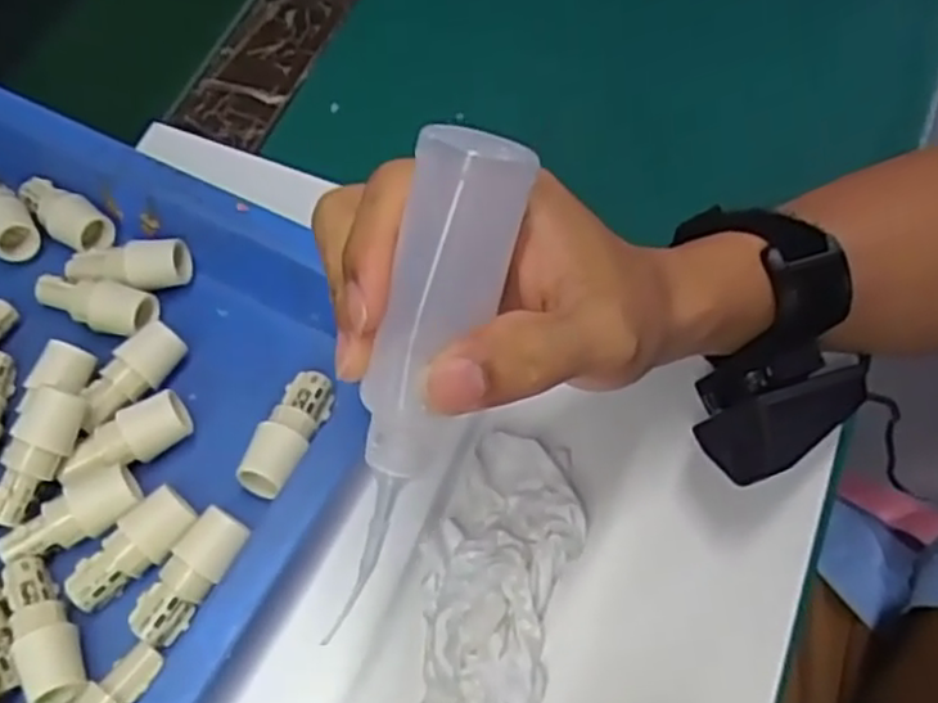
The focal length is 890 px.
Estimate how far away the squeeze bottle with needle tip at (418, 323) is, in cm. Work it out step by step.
Opposite edges: (447, 124), (329, 640)
Real size ≈ 14.5 cm
Size in the image = √((447 - 329)² + (640 - 124)²) = 529 px
Distance from the camera = focal length × real size / size in the image = 890 × 14.5 / 529 = 24.4 cm
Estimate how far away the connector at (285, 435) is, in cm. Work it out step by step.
Opposite edges: (323, 373), (248, 492)
Real size ≈ 5.7 cm
Size in the image = √((323 - 248)² + (492 - 373)²) = 141 px
Distance from the camera = focal length × real size / size in the image = 890 × 5.7 / 141 = 36.0 cm
